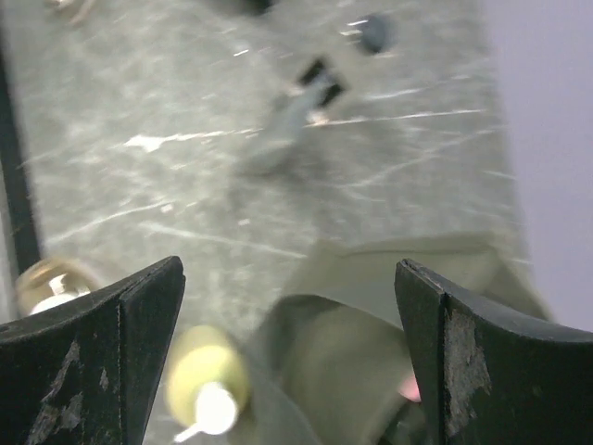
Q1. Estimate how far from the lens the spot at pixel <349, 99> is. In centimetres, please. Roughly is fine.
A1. About 41 centimetres from the camera.

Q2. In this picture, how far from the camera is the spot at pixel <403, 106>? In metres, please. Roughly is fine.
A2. That's 0.57 metres.

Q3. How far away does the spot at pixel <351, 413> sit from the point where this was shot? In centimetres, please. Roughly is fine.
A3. Depth: 22 centimetres.

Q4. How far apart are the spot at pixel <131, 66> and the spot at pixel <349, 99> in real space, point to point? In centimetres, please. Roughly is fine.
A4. I'd say 27 centimetres.

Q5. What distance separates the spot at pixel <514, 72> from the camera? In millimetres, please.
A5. Around 603 millimetres.

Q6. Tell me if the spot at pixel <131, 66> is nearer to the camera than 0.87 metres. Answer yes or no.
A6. yes

